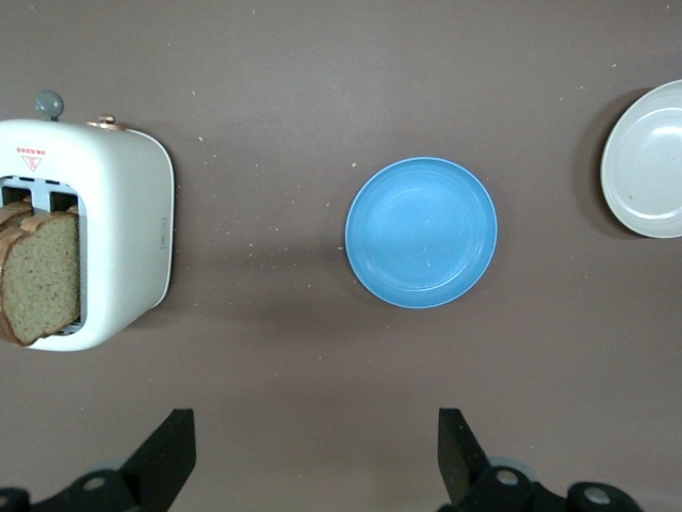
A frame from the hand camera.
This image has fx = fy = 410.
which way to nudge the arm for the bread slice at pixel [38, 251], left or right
left
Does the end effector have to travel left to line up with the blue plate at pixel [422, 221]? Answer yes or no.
no
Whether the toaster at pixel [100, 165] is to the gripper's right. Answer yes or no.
no
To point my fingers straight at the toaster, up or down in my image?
up
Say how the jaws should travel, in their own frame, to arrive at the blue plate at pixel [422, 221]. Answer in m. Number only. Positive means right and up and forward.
[0.113, 0.080, 0.393]
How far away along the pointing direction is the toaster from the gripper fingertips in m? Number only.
0.221
